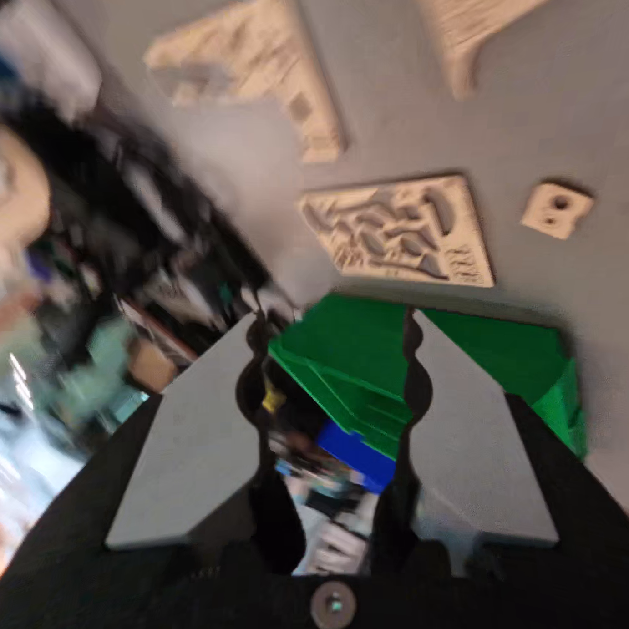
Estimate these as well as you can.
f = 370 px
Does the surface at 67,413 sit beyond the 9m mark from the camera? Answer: no
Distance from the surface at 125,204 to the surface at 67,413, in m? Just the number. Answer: 3.08
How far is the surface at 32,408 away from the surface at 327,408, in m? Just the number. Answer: 4.34
